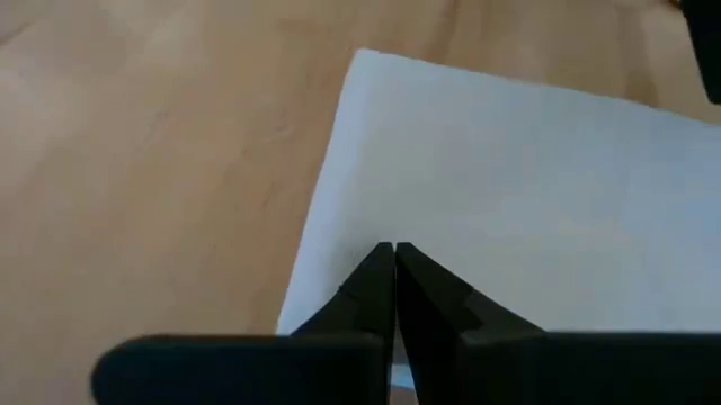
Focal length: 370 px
depth of pixel 293,110
Measure in mm. No need to be exact.
roughly 139 millimetres
Does the camera see pixel 88,236 at a greater distance than pixel 326,93?
no
Less than 300 millimetres from the camera: is that where pixel 661,188 is?
yes
How far is pixel 661,188 from pixel 684,187? Measure in mm. No need to be exact.
roughly 10 millimetres
camera to pixel 684,187 distance pls
Measure in mm. No need to be exact.
roughly 137 millimetres
Quick one: depth of pixel 607,272? Measure in mm. No need to be exact.
roughly 118 millimetres
